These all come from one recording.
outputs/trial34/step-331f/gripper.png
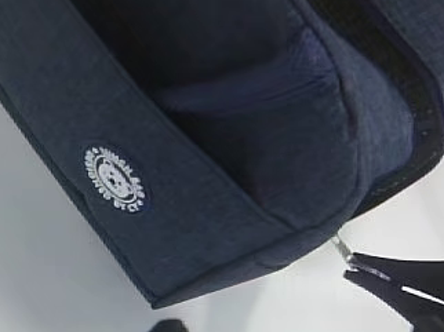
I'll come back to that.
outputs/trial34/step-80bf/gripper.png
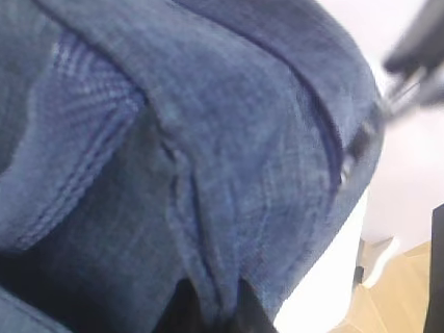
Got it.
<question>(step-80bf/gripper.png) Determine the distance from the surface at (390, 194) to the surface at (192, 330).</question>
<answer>66.5 inches</answer>
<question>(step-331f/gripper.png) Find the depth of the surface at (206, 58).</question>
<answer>9.7 inches</answer>
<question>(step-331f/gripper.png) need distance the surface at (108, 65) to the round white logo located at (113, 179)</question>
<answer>2.6 inches</answer>
